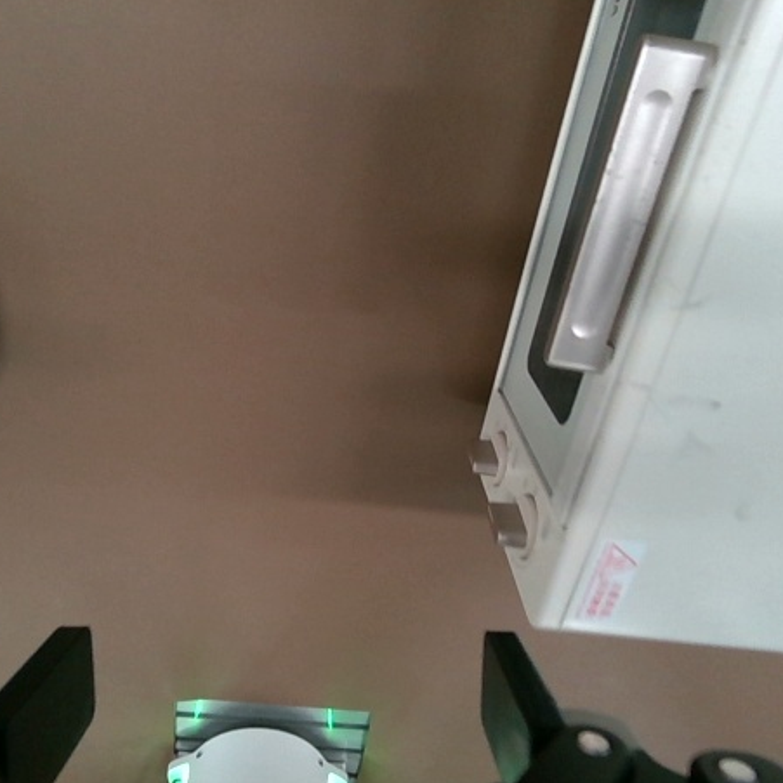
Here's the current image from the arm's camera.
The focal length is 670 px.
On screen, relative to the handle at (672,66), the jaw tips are lower.
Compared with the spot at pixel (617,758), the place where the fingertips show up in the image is higher.
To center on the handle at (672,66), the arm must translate right.
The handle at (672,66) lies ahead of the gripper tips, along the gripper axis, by 11 centimetres.
